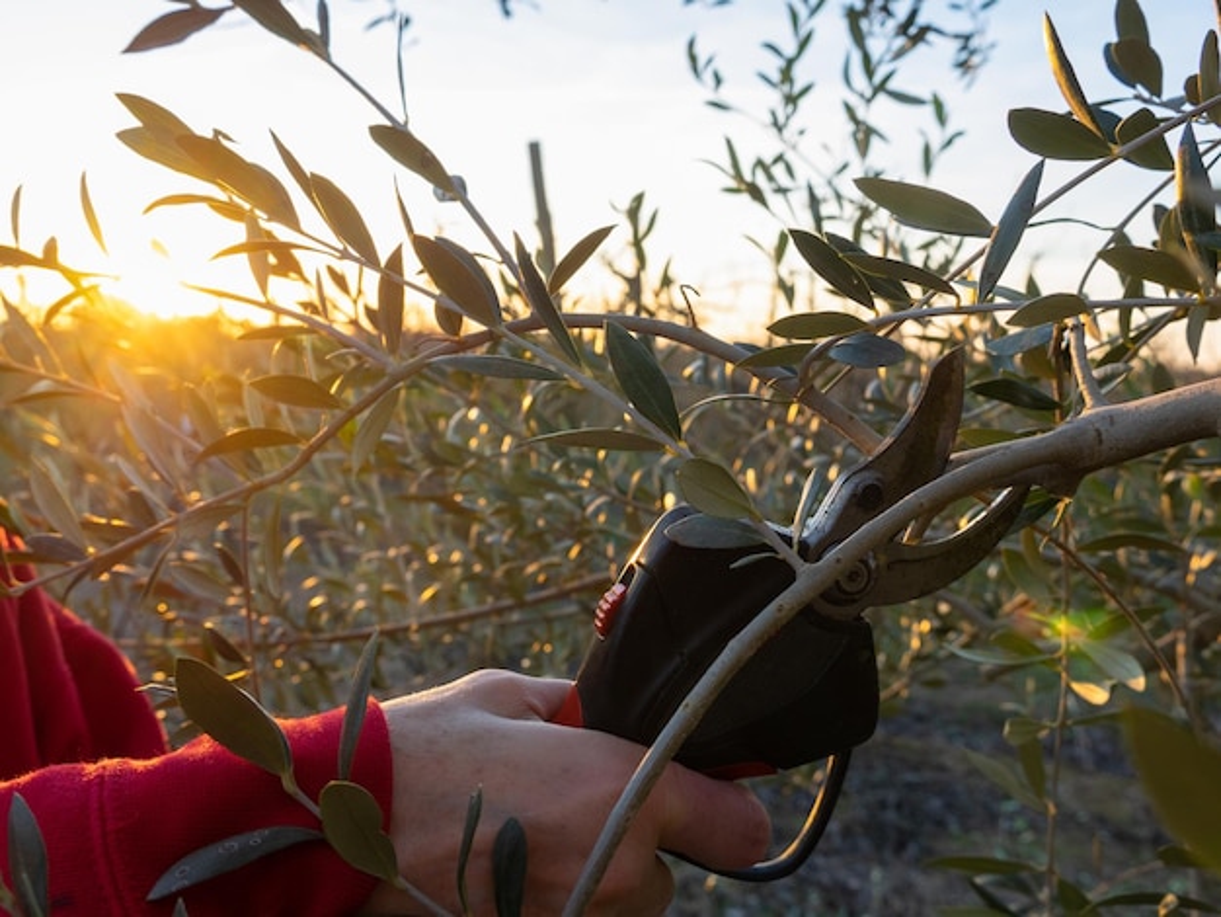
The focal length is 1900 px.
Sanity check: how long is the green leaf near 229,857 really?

2.3 in

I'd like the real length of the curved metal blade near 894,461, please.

3.3 in

